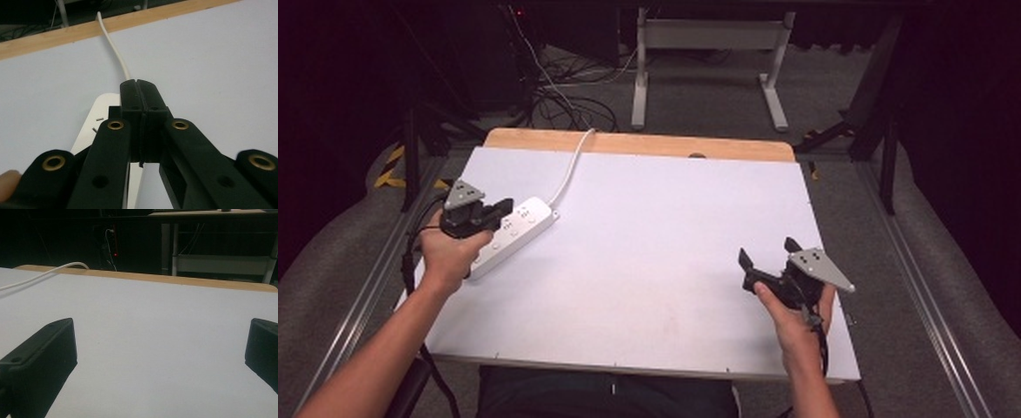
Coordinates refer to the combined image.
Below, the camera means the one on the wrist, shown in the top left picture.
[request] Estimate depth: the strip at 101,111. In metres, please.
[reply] 0.203 metres or so.
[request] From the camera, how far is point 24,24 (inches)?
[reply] That's 68.4 inches.
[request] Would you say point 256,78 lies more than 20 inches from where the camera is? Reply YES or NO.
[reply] NO
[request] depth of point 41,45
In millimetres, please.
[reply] Looks like 372 millimetres.
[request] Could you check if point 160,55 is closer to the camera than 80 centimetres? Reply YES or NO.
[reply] YES
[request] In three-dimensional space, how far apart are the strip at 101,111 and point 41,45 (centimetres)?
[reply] Straight line: 26.7 centimetres.
